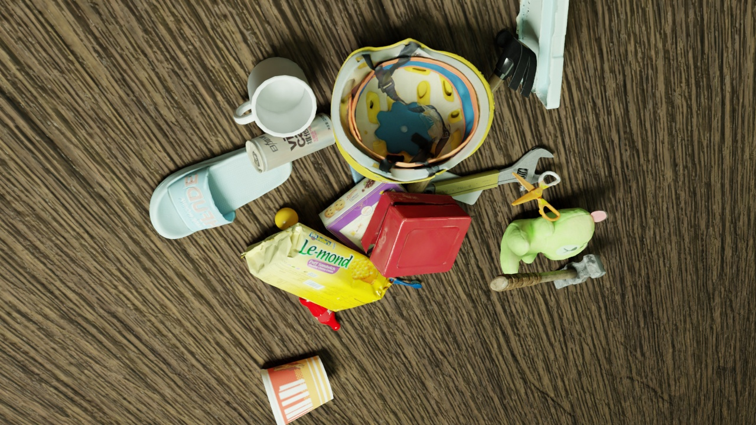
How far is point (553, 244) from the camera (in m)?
1.03
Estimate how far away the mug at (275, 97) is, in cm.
79.7
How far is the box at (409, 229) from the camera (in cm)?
94.1
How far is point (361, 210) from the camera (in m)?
0.95
